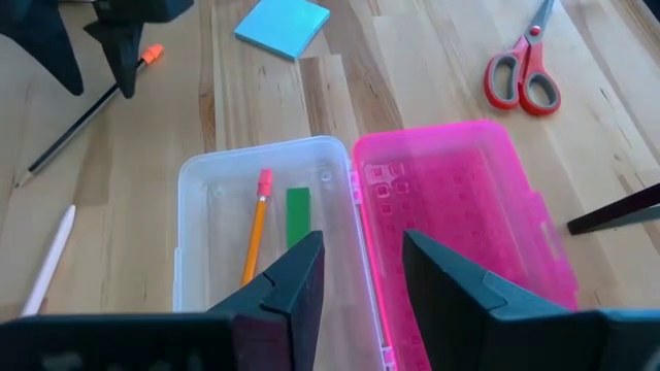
In OpenGL-style texture coordinates with v = 0 at the bottom of the image, which has the greater v, the orange pencil @ (266, 173) or the light-blue square notepad @ (281, 26)?
A: the light-blue square notepad B: the orange pencil
A: the light-blue square notepad
If a tool sits on the right side of the orange pencil @ (266, 173) in the camera's view and pushes it sideways, will the orange pencil @ (266, 173) move away from the gripper?
A: no B: yes
B: yes
If objects were handed over in order from the top of the image to the bottom, which of the orange pencil @ (266, 173) or the light-blue square notepad @ (281, 26) would be handed over last?
A: the orange pencil B: the light-blue square notepad
A: the orange pencil
